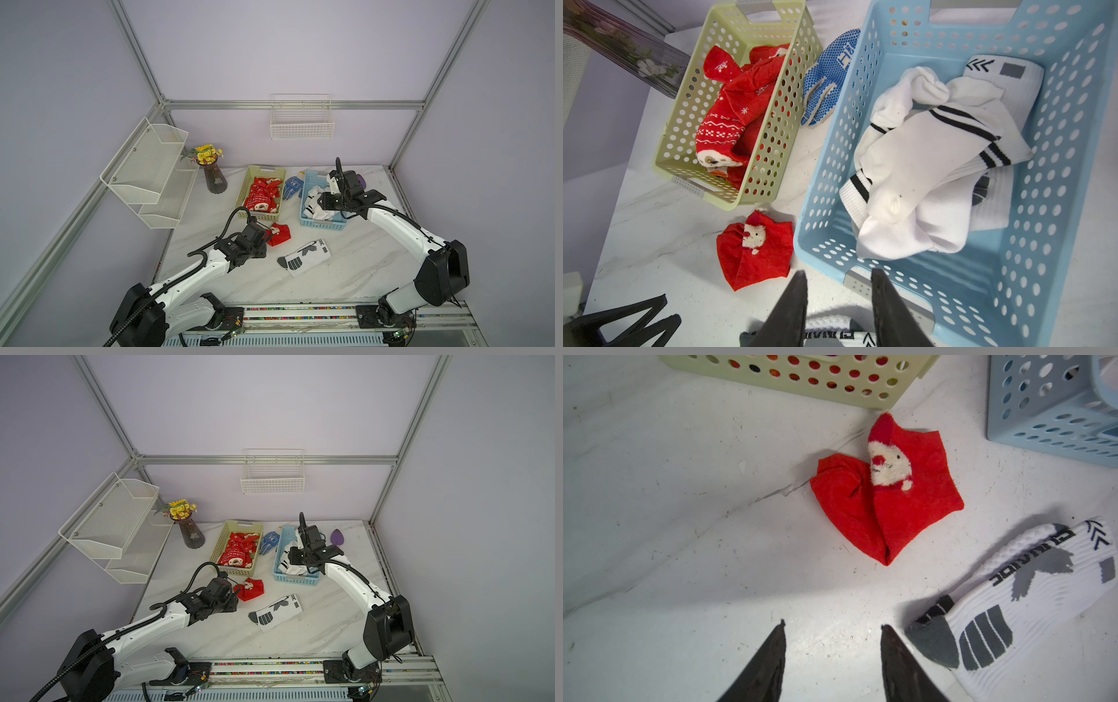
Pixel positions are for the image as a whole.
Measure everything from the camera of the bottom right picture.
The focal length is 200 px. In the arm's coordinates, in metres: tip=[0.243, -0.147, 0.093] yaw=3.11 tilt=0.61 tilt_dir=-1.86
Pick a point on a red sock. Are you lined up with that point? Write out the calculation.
Red sock: pixel (888, 496)
Spot straight below the gripper: (821, 599)
Offset right in the picture: about 0.052 m
Offset up in the picture: about 0.080 m
Picture right, in the arm's axes = (cos(yaw), sin(yaw)) = (cos(3.11), sin(3.11)) = (-1.000, 0.032)
Picture up, in the arm's axes = (-sin(yaw), cos(yaw)) = (-0.032, -1.000)
Move = offset right * picture right + offset up * picture up = 0.052 * (-1.000, 0.032) + 0.080 * (-0.032, -1.000) = (-0.055, -0.078) m
New position = tip + move = (0.243, -0.147) + (-0.055, -0.078) = (0.188, -0.225) m
Length of the move = sqrt((-0.055)^2 + (-0.078)^2) = 0.095 m
Lined up (within 0.02 m)? 0.095 >= 0.02, so no
